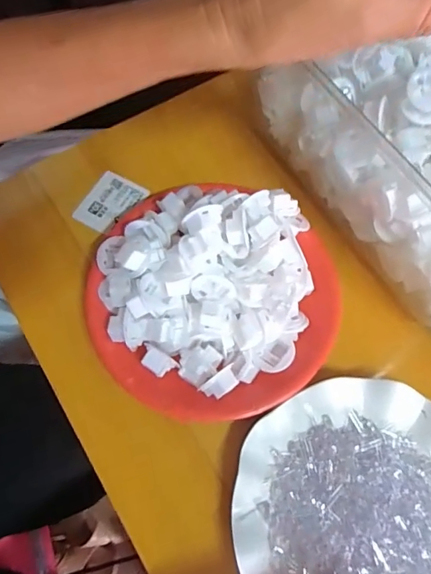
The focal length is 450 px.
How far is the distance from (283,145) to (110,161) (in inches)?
6.63

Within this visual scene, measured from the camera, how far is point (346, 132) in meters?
0.34

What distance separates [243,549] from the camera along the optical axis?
29.1 cm

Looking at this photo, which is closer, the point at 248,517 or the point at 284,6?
the point at 284,6

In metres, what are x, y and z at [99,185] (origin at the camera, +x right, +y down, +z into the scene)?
(-0.108, -0.094, 0.419)

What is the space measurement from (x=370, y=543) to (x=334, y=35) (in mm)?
302

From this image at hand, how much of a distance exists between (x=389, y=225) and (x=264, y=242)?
0.298 ft

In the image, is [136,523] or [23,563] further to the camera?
[23,563]

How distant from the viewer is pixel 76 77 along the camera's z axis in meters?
0.25

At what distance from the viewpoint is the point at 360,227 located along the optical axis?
375 mm

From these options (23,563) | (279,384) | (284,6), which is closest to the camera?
(284,6)

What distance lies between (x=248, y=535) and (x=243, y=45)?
0.29 metres

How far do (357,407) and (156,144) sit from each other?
310 millimetres

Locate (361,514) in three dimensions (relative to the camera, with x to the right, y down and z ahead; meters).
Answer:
(0.097, 0.151, 0.299)

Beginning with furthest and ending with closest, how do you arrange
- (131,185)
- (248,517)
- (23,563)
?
(23,563), (131,185), (248,517)

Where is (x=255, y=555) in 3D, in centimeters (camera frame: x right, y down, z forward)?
(2.6, 17.5, 29.2)

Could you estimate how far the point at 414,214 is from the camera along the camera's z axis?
29.9 cm

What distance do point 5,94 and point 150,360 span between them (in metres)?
0.20

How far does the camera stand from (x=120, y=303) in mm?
341

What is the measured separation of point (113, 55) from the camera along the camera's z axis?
9.38 inches

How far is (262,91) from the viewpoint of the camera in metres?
0.39

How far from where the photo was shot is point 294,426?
0.33 meters

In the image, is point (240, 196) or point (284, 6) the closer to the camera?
point (284, 6)
